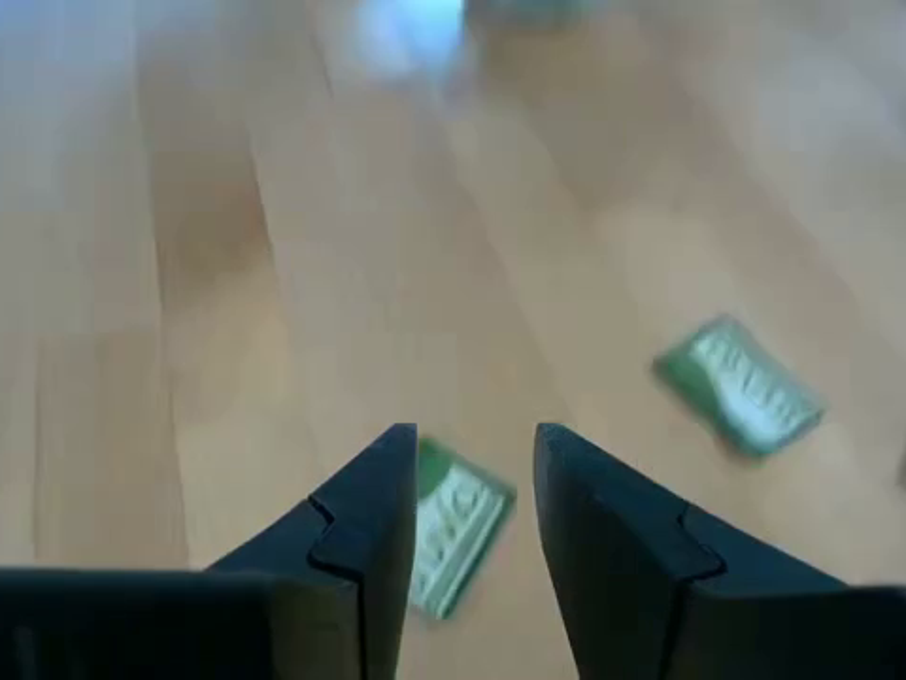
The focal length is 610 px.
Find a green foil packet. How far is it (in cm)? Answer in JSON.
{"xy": [718, 369], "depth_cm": 23.3}
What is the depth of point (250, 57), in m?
0.326
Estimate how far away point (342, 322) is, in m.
0.242
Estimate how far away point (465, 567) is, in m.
0.193
